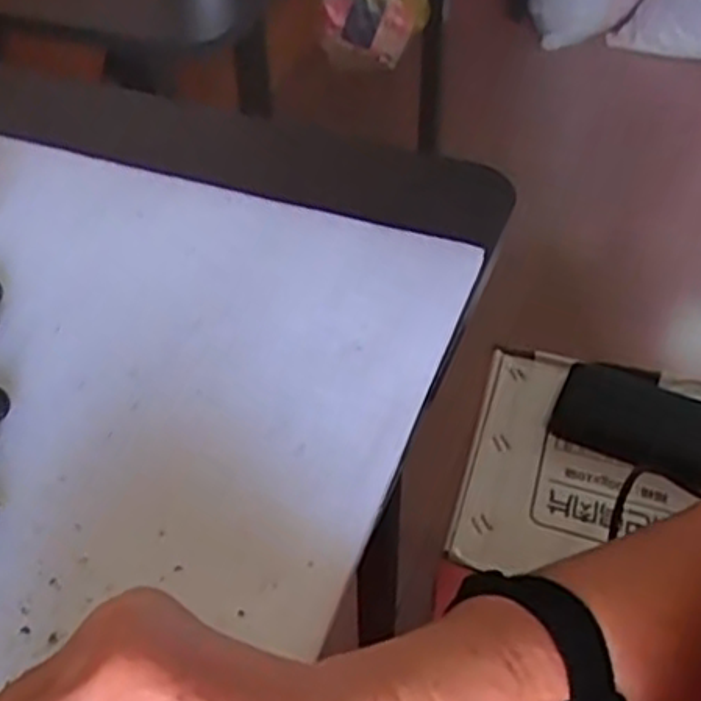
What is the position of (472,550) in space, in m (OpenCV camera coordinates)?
(0.089, 0.147, 0.666)

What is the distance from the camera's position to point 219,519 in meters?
0.338

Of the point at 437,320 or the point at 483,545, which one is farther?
the point at 483,545

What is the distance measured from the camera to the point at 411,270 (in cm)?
42.7

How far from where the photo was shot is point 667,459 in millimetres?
728

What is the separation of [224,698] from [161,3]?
0.698m

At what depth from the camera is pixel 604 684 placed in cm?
30.8

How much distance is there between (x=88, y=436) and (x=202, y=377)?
2.17 inches

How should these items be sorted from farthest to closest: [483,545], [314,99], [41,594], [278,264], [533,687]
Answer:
1. [314,99]
2. [483,545]
3. [278,264]
4. [41,594]
5. [533,687]

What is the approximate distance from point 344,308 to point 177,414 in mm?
95

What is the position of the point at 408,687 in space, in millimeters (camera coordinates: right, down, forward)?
(17, 98, 264)

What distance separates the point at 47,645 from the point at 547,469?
0.500 m

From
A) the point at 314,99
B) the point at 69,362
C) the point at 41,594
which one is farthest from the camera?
the point at 314,99

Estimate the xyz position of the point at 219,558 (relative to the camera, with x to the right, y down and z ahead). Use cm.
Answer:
(-4.8, 7.6, 32.8)

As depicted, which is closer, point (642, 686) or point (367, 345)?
point (642, 686)

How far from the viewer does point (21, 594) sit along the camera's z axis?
1.036ft

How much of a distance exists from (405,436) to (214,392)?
0.085m

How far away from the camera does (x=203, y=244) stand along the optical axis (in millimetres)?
448

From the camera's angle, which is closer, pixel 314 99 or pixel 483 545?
pixel 483 545

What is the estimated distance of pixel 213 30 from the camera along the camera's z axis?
31.03 inches

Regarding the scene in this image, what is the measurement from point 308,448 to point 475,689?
12.2cm

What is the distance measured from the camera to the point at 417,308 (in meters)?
0.411

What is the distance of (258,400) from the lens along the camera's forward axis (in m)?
0.382
